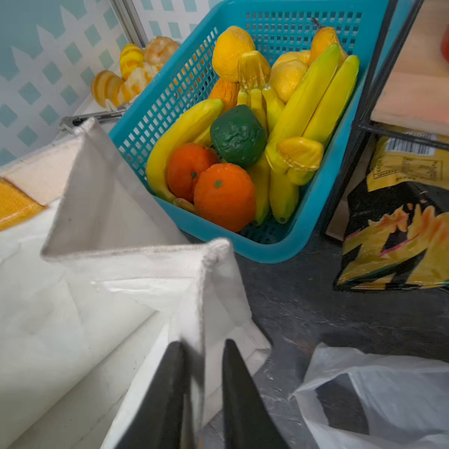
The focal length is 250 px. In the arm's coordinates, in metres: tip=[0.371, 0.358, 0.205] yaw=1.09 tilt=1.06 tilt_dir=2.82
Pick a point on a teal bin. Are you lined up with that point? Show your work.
Teal bin: pixel (278, 21)
Going straight down, the gripper lands at: (200, 358)
Error right in the picture ≈ 0.096 m
Error up in the picture ≈ 0.423 m
Picture right, in the arm's axes = (cos(yaw), sin(yaw)) = (cos(1.09), sin(1.09)) = (0.462, 0.887)
Picture up, in the arm's axes = (-sin(yaw), cos(yaw)) = (-0.887, 0.462)
Move = error right × picture right + error up × picture up = 0.096 × (0.462, 0.887) + 0.423 × (-0.887, 0.462) = (-0.331, 0.281) m
Target = tip + move = (0.371, 0.358) + (-0.331, 0.281) = (0.040, 0.639) m
Length of the move = √((-0.331)² + 0.281²) = 0.434 m
Lined up (within 0.02 m)? 0.434 ≥ 0.02, so no
